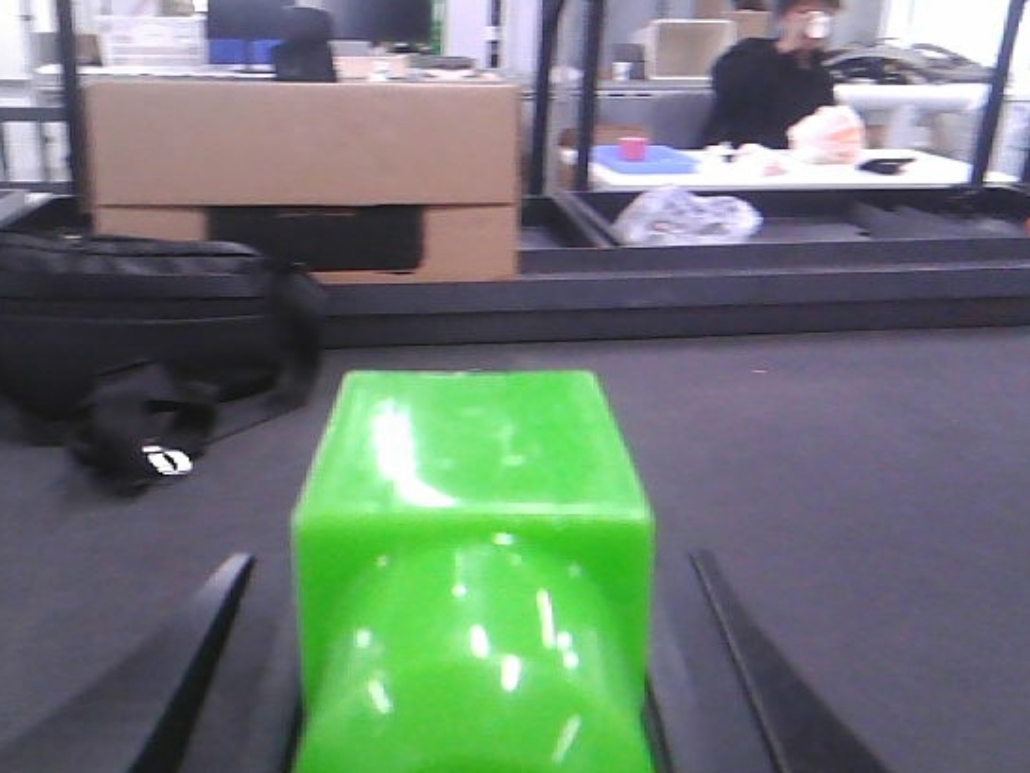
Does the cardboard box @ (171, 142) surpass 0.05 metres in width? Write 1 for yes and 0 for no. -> 1
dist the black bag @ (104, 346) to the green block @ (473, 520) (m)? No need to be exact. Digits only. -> 0.81
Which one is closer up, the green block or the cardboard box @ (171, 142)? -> green block
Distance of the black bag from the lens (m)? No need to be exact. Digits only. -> 0.84
